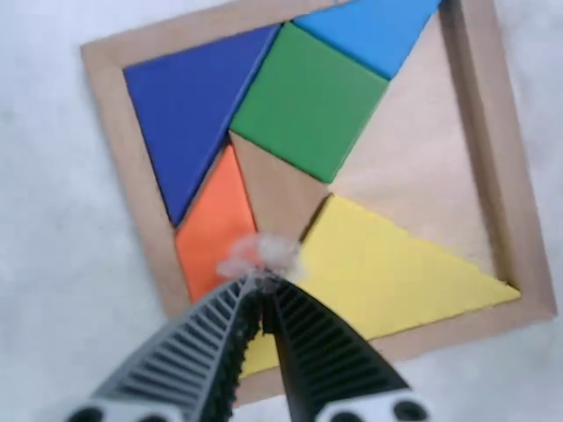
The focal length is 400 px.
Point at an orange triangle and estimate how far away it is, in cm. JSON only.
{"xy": [215, 224], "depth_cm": 11.9}
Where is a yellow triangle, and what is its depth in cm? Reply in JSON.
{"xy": [387, 273], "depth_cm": 12.0}
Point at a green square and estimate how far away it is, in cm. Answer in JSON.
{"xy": [308, 100], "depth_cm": 11.3}
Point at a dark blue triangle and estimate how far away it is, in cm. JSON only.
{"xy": [189, 105], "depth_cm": 11.4}
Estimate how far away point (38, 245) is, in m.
0.128
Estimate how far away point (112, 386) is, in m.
0.084
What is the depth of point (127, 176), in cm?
11.8
